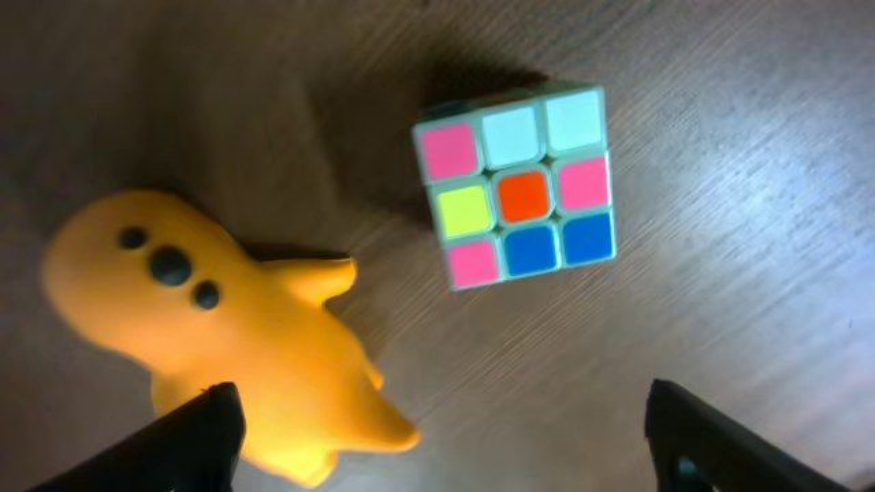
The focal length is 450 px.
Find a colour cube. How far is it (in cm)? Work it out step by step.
Pixel: (512, 148)
Endpoints: (429, 202), (609, 166)
Size in pixels = √((609 - 429)² + (202 - 166)²) = 184 px
True size ≈ 5.6 cm
Distance from the camera = focal length · true size / size in pixels = 450 · 5.6 / 184 = 13.7 cm
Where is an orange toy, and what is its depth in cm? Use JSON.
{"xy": [159, 289], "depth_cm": 14.4}
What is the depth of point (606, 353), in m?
0.23
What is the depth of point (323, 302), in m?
0.20
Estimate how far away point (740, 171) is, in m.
0.19
